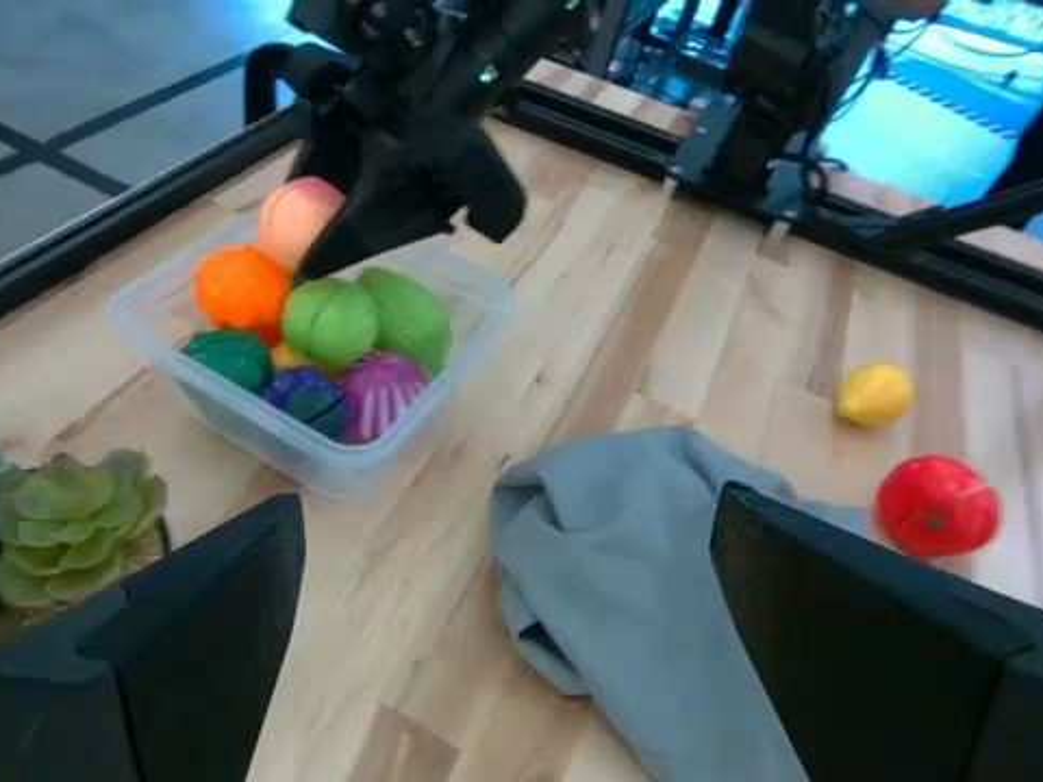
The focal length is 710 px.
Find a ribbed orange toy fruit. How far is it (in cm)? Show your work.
Location: (242, 281)
Edges: (193, 274), (282, 302)
Size in pixels = sqrt((282 - 193)^2 + (302 - 274)^2) = 93 px
Actual size: about 5.1 cm
Depth = focal length * actual size / size in pixels = 710 * 5.1 / 93 = 38.9 cm
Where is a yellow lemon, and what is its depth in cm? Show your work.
Location: (878, 389)
Edges: (839, 394), (913, 394)
Size in pixels = 913 - 839 = 74 px
Actual size: about 4.6 cm
Depth = focal length * actual size / size in pixels = 710 * 4.6 / 74 = 44.1 cm
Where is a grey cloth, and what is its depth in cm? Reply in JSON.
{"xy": [618, 622], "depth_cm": 31.3}
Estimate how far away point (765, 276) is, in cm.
59.4
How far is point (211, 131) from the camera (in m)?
2.274
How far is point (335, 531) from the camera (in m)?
0.365
